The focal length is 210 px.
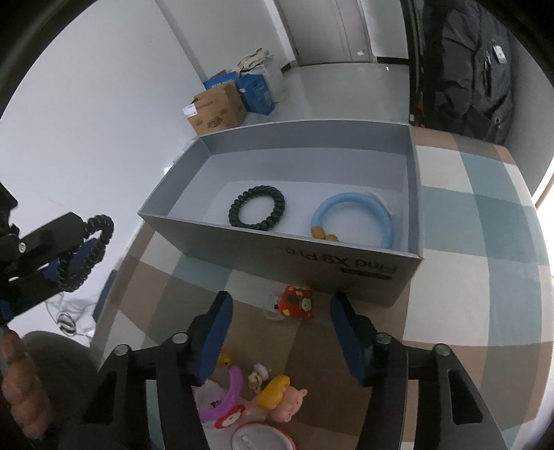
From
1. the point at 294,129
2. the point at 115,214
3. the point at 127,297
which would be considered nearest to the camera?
the point at 294,129

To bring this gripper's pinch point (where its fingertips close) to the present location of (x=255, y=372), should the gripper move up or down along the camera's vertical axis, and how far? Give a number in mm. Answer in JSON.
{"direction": "down", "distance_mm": 41}

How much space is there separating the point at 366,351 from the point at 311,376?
5.7cm

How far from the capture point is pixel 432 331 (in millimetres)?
94

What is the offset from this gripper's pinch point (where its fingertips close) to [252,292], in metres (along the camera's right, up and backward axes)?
(-0.022, 0.000, -0.016)

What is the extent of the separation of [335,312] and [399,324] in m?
0.043

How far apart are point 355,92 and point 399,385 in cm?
156.9

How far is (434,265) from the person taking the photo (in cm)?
11.4

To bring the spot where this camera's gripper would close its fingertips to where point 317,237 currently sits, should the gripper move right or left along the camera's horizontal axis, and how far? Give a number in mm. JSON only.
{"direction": "right", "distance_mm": 23}

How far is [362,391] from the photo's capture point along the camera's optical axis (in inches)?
3.58

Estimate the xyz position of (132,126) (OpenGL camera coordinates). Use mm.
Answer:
(-689, 528, -697)

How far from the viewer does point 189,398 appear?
4.6 centimetres

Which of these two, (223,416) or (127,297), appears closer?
(223,416)

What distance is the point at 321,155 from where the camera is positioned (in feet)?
0.504

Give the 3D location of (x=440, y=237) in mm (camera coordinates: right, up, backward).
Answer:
(112, 2, -121)

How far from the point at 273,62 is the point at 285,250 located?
60.27 inches

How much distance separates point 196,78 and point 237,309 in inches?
52.39

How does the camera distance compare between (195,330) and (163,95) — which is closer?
(195,330)

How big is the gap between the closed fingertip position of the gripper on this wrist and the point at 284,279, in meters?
0.013

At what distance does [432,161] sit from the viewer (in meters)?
0.157

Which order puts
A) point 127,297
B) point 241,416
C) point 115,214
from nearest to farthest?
point 241,416 → point 127,297 → point 115,214

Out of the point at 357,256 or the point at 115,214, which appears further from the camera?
the point at 115,214

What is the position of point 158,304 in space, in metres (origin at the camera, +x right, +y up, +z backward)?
(-0.112, -0.057, -0.163)

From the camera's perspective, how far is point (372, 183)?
15.4 centimetres

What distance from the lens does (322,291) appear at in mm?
129

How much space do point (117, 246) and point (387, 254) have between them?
1066mm

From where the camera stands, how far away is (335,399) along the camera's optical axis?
0.093 metres
